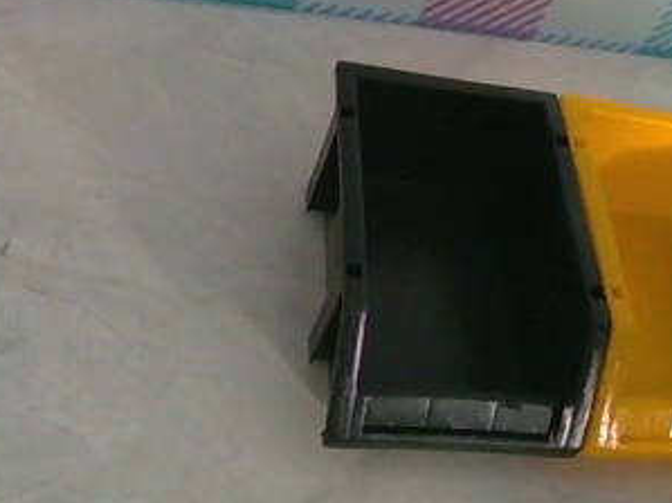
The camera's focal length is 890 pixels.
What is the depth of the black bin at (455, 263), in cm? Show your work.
Actual size ≈ 18.3 cm
Edges: (451, 448), (465, 82)
Size in the image = √((465 - 451)² + (448 - 82)²) = 366 px
Depth = focal length × actual size / size in the image = 890 × 18.3 / 366 = 44.5 cm
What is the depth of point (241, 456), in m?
0.395
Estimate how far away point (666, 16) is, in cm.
63.5
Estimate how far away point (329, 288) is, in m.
0.423
